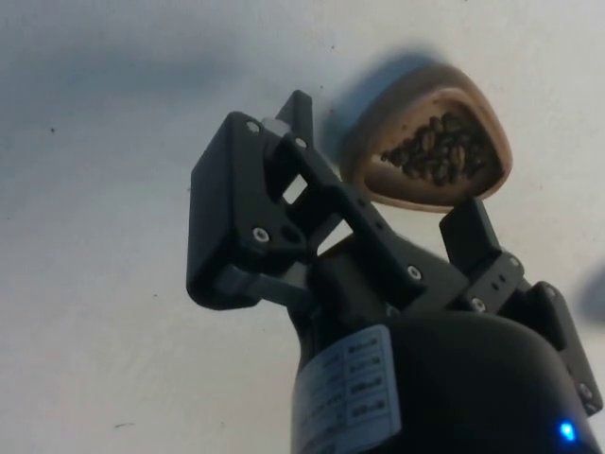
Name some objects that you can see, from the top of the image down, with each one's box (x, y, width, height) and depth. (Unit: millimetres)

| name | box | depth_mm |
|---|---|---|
| brown ceramic bowl | [340, 65, 172, 147] | 262 |
| coffee bean | [441, 114, 21, 19] | 291 |
| coffee bean | [429, 116, 15, 18] | 291 |
| coffee bean | [421, 129, 14, 23] | 295 |
| coffee bean | [438, 134, 17, 12] | 296 |
| coffee bean | [432, 144, 18, 15] | 300 |
| coffee bean | [449, 146, 16, 21] | 301 |
| coffee bean | [389, 148, 19, 19] | 302 |
| coffee bean | [433, 161, 16, 24] | 308 |
| coffee bean | [402, 162, 18, 18] | 308 |
| coffee bean | [466, 162, 19, 17] | 308 |
| coffee bean | [449, 164, 12, 20] | 308 |
| coffee bean | [422, 166, 11, 17] | 311 |

